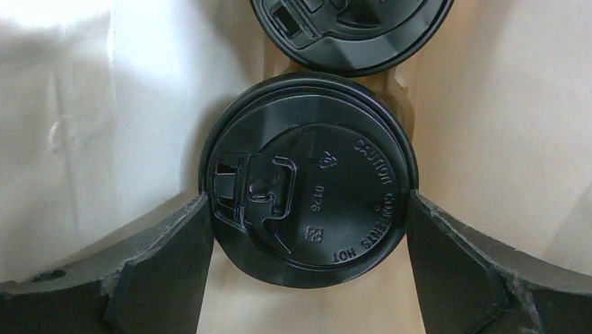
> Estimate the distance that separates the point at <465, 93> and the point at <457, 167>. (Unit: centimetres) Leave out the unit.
3
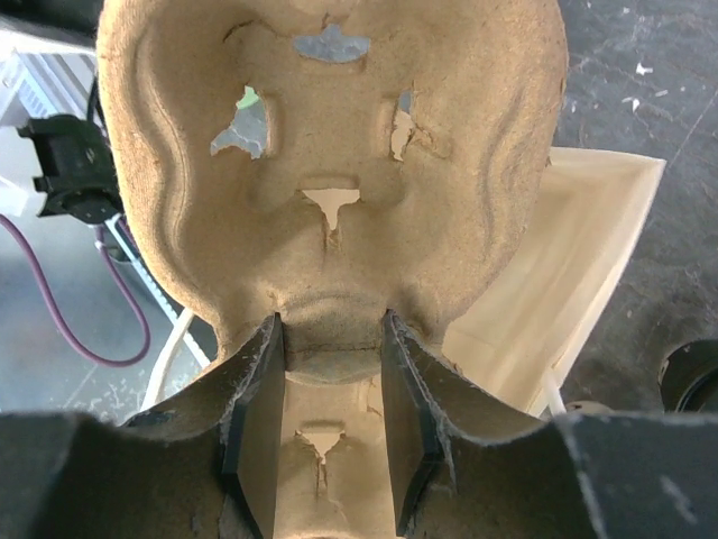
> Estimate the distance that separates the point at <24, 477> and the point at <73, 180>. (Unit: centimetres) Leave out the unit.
44
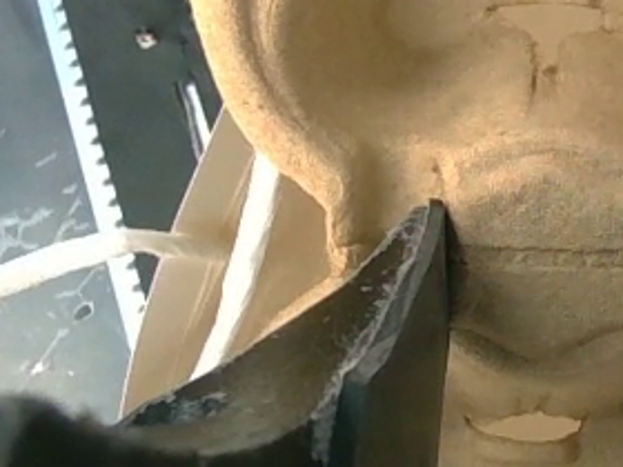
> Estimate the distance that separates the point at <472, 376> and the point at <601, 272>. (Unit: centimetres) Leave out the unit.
3
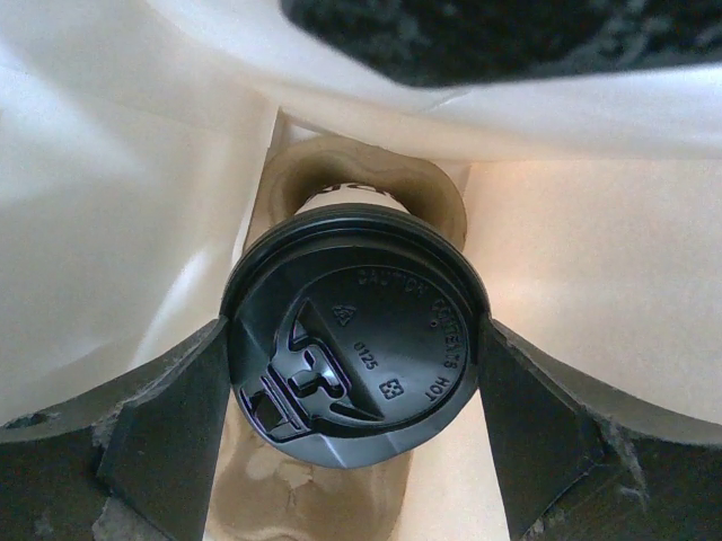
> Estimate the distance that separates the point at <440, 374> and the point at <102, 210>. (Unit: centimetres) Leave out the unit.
17
